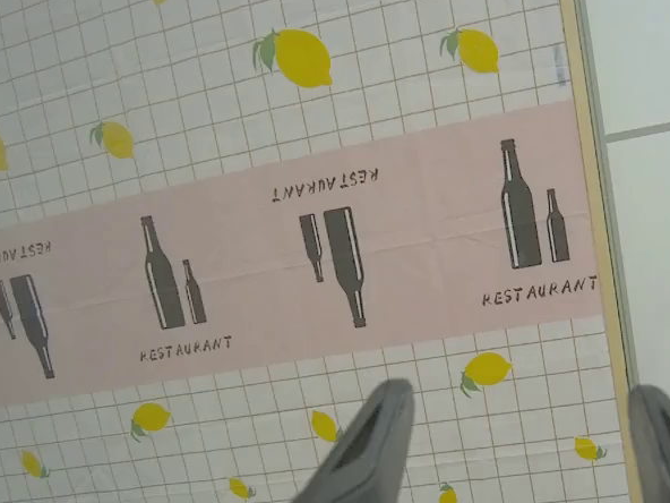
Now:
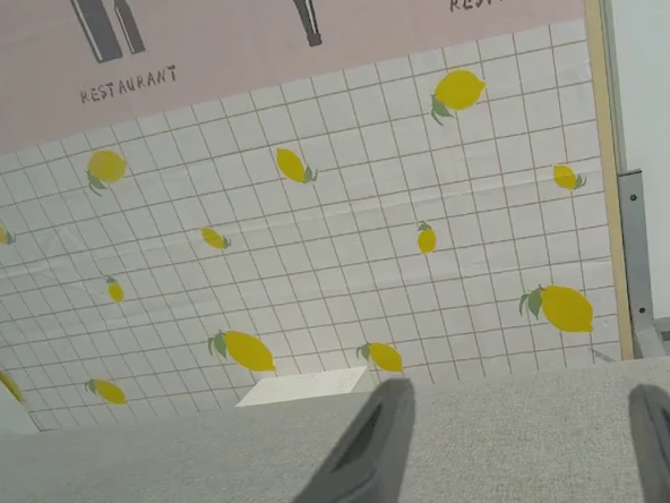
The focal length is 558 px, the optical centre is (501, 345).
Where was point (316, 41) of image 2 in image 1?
[360, 323]
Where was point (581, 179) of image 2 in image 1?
[601, 451]
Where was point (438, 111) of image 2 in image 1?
[466, 386]
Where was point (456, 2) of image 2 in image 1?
[488, 299]
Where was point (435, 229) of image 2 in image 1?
[456, 490]
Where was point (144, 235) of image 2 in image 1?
[173, 479]
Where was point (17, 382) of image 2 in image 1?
out of view
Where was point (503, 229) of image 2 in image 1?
[524, 494]
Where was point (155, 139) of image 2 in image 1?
[201, 396]
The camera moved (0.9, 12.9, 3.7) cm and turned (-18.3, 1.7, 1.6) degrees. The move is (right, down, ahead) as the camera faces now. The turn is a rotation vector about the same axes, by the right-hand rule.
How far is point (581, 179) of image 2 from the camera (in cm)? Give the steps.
In image 1: (601, 451)
Lens distortion: small
Without the rotation = (601, 451) rotated by (18.3, -1.7, -1.6) degrees = (584, 268)
Disparity in y = 268 - 179 = 89 px
Pixels from centre = 268 - 345 = -77 px
Depth = (focal length * move down - pixels from centre * move ahead) / disparity = (558 * 12.9 - (-77) * 3.7) / 89 = (7198.2 - (-284.9)) / 89 = 7483.1 / 89 = 84.1 cm
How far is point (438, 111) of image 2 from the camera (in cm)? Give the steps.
In image 1: (466, 386)
Lens distortion: small
Without the rotation = (466, 386) rotated by (18.3, -1.7, -1.6) degrees = (447, 206)
Disparity in y = 206 - 111 = 95 px
Pixels from centre = 206 - 345 = -139 px
Depth = (focal length * move down - pixels from centre * move ahead) / disparity = (558 * 12.9 - (-139) * 3.7) / 95 = (7198.2 - (-514.3)) / 95 = 7712.5 / 95 = 81.2 cm
